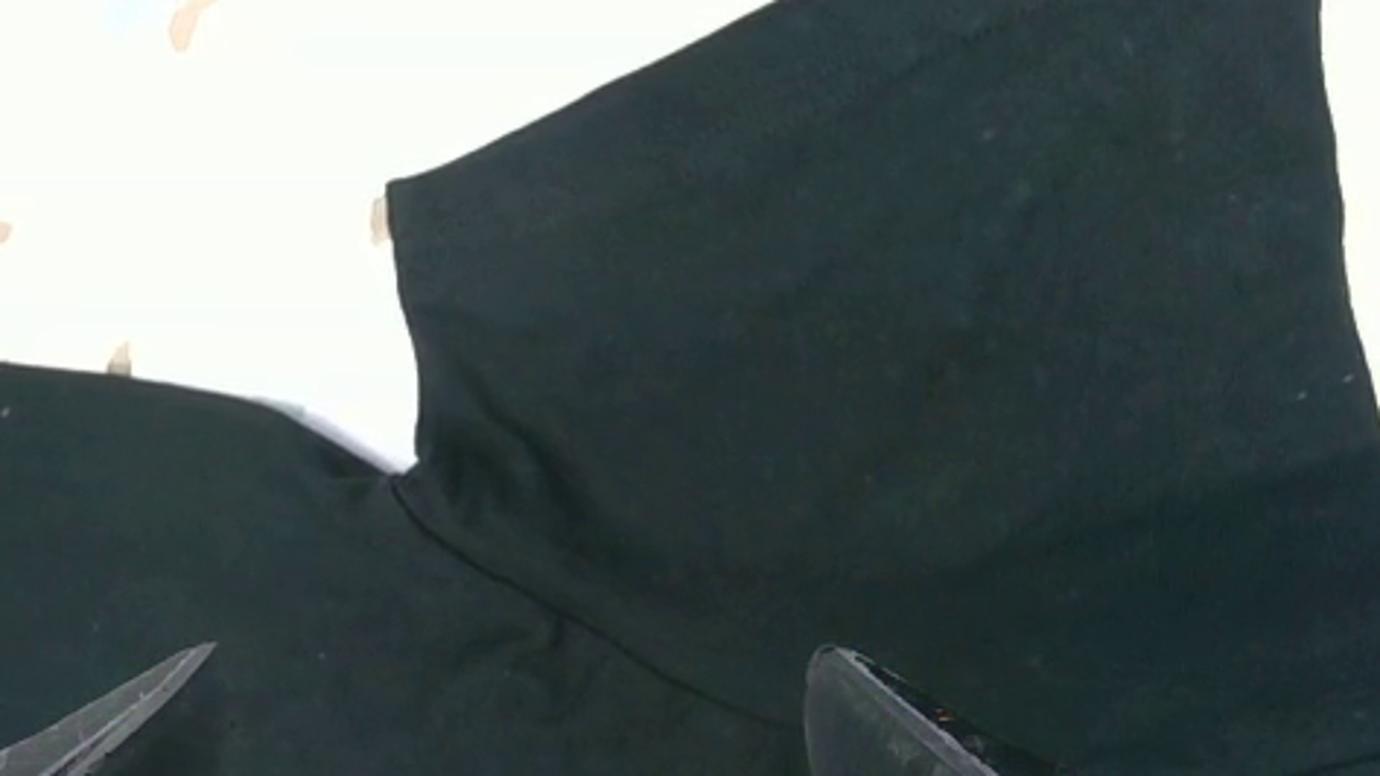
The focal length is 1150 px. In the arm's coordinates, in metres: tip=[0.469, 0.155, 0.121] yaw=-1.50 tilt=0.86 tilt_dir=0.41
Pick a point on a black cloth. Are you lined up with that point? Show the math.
Black cloth: pixel (905, 331)
Spot straight below the gripper: (695, 589)
Error right in the picture: about 0.043 m
Error up in the picture: about 0.053 m
Picture right, in the arm's axes = (cos(yaw), sin(yaw)) = (cos(-1.50), sin(-1.50)) = (0.071, -0.997)
Picture up, in the arm's axes = (-sin(yaw), cos(yaw)) = (0.997, 0.071)
Move = error right * picture right + error up * picture up = 0.043 * (0.071, -0.997) + 0.053 * (0.997, 0.071) = (0.056, -0.039) m
New position = tip + move = (0.469, 0.155) + (0.056, -0.039) = (0.525, 0.116) m
Length of the move = sqrt(0.056^2 + (-0.039)^2) = 0.068 m
Lined up (within 0.02 m)? 0.068 >= 0.02, so no
